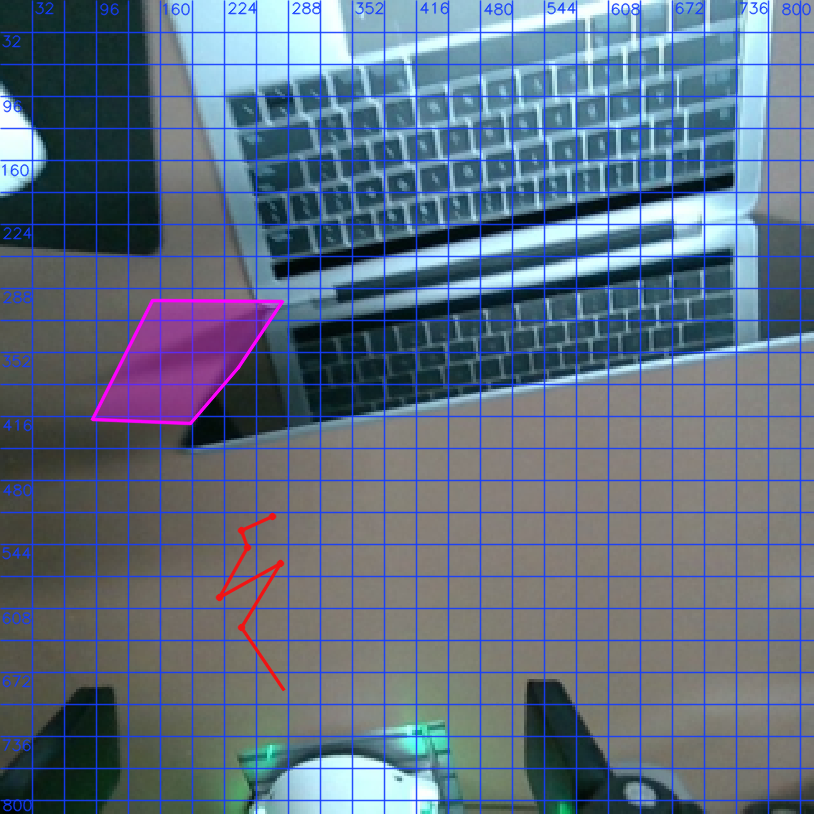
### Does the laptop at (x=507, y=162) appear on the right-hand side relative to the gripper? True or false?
True.

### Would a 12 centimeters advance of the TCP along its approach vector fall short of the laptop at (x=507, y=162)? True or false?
True.

